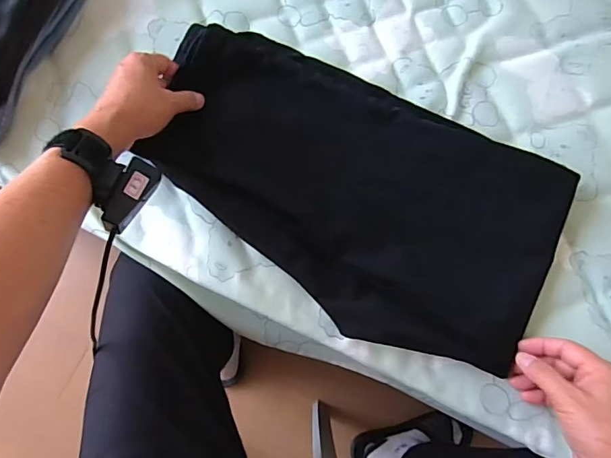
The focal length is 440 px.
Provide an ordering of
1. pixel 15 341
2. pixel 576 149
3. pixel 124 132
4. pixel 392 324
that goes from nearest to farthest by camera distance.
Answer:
pixel 15 341, pixel 124 132, pixel 392 324, pixel 576 149

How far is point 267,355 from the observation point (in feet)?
3.276

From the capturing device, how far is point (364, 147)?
0.526 m

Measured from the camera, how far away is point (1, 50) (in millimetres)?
506

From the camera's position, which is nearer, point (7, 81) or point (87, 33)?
point (7, 81)

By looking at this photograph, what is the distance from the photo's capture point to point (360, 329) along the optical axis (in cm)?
49.2

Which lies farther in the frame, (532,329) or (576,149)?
(576,149)

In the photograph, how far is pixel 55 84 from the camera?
0.552 metres

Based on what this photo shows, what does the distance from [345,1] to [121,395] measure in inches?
22.62

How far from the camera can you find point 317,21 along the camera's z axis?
606 mm

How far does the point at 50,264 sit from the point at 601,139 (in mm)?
643

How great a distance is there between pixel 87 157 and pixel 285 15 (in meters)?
0.364

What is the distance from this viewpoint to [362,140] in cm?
52.6

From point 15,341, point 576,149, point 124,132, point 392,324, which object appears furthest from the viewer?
point 576,149

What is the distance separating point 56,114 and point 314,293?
0.394m

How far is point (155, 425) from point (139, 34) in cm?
48.7

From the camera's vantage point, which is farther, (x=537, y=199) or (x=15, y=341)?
(x=537, y=199)

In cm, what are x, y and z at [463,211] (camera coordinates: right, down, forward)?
(18.2, -2.0, 52.2)

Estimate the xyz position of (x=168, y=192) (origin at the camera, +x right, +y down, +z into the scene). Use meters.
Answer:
(-0.169, -0.045, 0.540)

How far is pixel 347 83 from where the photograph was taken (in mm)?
543

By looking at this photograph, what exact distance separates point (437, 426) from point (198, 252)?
2.424ft

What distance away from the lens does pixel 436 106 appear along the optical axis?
583mm

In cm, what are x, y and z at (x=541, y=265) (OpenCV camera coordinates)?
(27.1, 4.2, 52.1)
